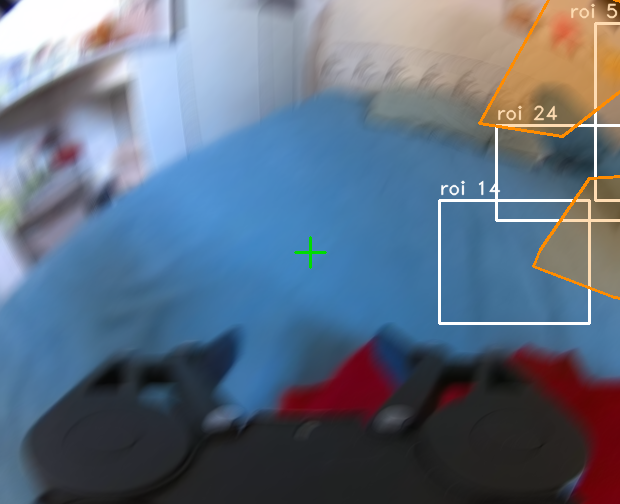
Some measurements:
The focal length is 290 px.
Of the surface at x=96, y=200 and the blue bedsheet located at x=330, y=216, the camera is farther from the surface at x=96, y=200.
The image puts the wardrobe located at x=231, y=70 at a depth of 810 mm.
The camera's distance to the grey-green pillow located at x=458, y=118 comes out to 727 mm.
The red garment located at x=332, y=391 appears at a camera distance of 205 mm.
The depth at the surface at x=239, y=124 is 970 mm.
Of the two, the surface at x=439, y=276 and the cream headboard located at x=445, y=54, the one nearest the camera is the surface at x=439, y=276.
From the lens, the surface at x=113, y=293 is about 266 mm away.
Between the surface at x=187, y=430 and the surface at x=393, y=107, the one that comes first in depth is the surface at x=187, y=430.
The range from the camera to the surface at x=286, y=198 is 420 mm.
